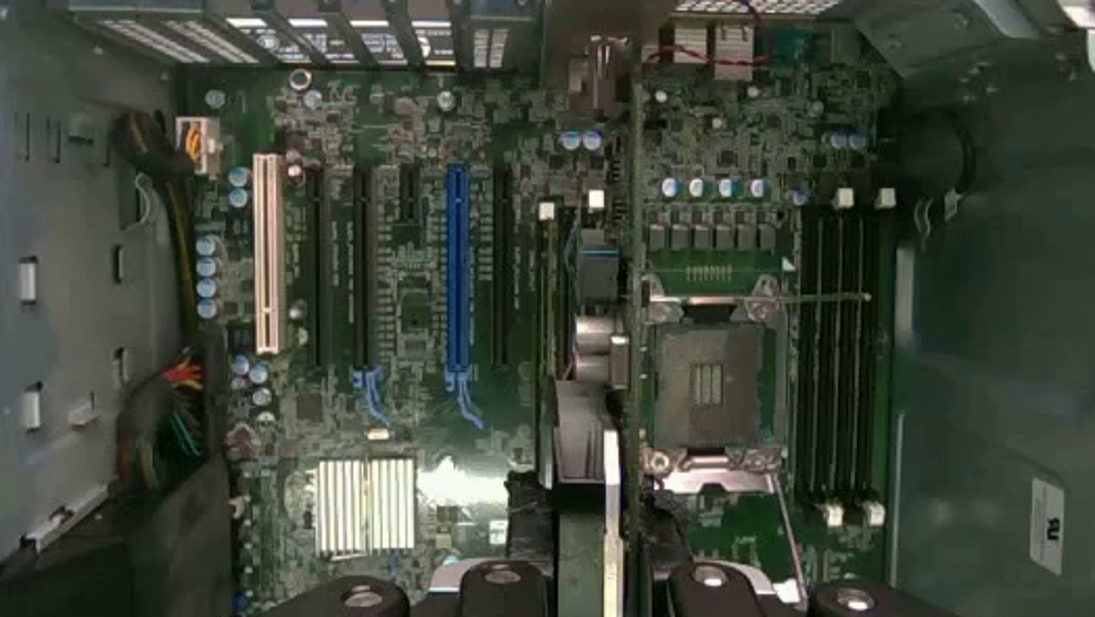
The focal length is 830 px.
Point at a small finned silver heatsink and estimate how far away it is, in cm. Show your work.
Location: (368, 505)
Edges: (314, 506), (414, 506)
Apparent size = 414 - 314 = 100 px
Actual size ≈ 4.5 cm
Distance from the camera = focal length · actual size / apparent size = 830 · 4.5 / 100 = 37.4 cm
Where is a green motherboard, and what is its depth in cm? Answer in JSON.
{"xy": [410, 396], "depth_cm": 37.4}
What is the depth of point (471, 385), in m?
0.375
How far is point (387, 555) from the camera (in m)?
0.376
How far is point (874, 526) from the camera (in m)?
0.397
